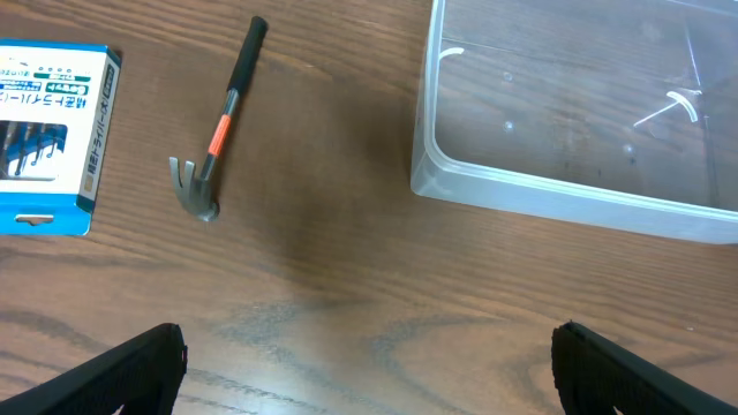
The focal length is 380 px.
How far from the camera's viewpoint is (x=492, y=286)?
30.5 cm

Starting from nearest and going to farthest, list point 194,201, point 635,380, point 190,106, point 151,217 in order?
point 635,380, point 194,201, point 151,217, point 190,106

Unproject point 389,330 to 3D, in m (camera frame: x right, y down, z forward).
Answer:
(0.014, 0.094, 0.287)

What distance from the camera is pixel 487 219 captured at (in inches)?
12.55

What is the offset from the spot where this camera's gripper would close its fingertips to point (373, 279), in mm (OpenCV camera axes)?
(3, 23, 200)

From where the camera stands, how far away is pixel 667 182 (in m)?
0.348

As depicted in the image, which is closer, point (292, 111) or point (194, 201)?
point (194, 201)

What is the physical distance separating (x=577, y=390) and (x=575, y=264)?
10.47 inches

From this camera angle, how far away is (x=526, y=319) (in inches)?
11.85

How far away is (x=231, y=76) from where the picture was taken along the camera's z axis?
0.307m

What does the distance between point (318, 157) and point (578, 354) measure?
260 millimetres

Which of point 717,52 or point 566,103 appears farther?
point 717,52

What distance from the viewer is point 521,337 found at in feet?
0.975

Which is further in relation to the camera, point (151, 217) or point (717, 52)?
point (717, 52)

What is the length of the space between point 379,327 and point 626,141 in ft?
0.959

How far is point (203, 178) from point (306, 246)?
0.298 ft

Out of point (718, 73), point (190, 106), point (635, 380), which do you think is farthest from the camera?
point (718, 73)

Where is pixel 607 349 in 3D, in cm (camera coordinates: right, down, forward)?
(4.8, 2.9, 7.6)

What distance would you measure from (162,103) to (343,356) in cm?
25.3

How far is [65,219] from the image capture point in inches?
10.67

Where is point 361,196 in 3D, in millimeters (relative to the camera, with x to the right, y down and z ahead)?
(-8, -9, 311)

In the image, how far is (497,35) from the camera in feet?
1.210

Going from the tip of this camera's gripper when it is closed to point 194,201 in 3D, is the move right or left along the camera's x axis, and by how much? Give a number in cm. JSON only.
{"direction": "left", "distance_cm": 12.3}

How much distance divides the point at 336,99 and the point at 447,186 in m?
0.136

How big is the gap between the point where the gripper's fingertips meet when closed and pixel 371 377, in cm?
20.4

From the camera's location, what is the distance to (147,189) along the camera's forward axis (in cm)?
29.1

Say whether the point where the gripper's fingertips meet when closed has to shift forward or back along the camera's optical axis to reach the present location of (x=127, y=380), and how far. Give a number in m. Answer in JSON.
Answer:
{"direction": "back", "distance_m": 0.021}
